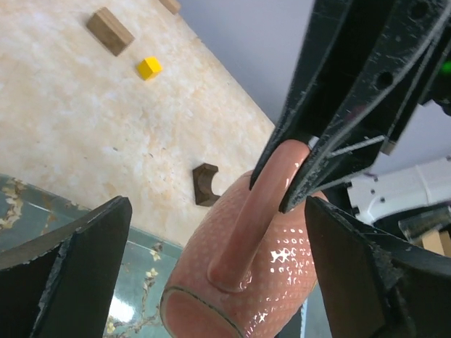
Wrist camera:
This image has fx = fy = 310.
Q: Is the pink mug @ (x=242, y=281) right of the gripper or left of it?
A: Right, no doubt.
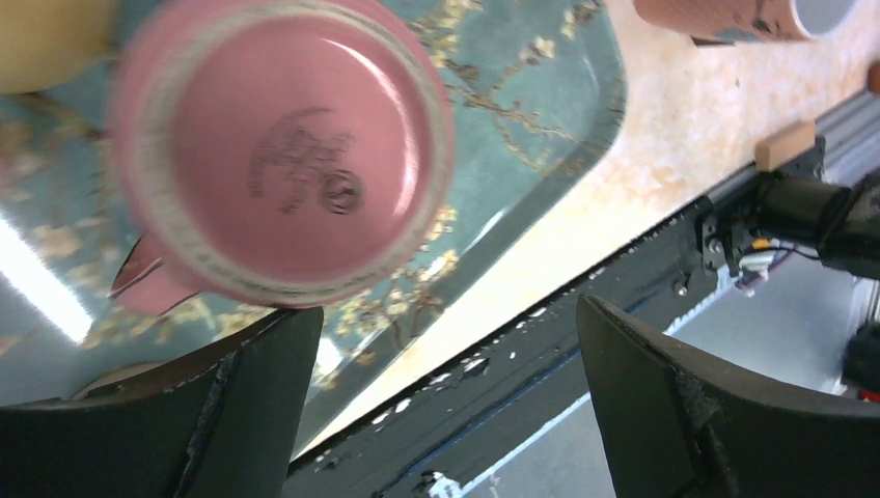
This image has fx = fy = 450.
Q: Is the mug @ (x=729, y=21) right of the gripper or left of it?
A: Right, no doubt.
